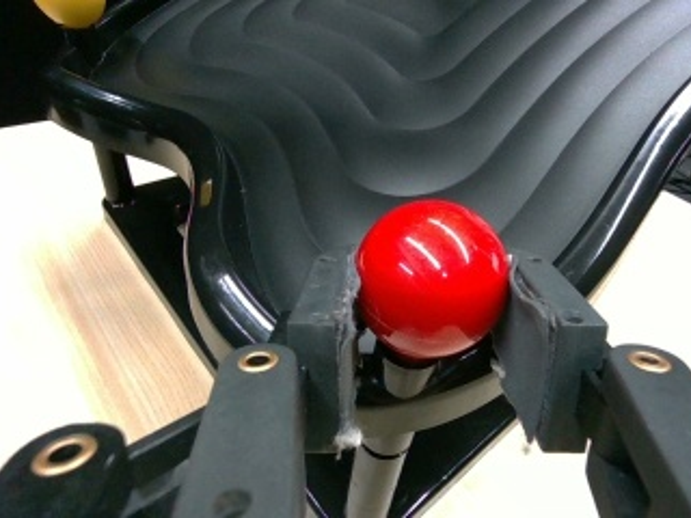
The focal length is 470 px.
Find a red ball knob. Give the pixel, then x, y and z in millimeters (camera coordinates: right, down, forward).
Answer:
(430, 277), at (15, 3, 80)

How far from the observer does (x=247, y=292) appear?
0.128 m

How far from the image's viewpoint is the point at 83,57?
0.253 meters

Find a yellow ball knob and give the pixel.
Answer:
(70,9)

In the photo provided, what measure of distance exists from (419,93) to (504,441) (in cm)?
16.7

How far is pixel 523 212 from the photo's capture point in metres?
0.138

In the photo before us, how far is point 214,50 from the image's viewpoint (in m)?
0.227

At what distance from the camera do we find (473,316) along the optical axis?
0.082 meters

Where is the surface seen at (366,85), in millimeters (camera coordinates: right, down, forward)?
(8, -68, 184)

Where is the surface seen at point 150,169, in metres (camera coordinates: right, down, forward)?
(-0.151, -0.070, 0.376)

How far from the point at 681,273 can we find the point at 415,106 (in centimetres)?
29.3

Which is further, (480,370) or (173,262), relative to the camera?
(173,262)

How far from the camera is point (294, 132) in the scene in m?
0.180

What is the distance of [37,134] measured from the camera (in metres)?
0.403

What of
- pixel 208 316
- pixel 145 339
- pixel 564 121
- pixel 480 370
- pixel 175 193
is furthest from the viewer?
pixel 175 193

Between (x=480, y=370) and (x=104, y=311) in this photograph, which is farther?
(x=104, y=311)

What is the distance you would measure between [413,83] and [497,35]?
3.7 centimetres

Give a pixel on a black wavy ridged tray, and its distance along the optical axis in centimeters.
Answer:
[489, 98], 16.2 centimeters

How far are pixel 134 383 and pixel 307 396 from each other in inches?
7.52

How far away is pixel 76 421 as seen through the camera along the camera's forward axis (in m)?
0.218
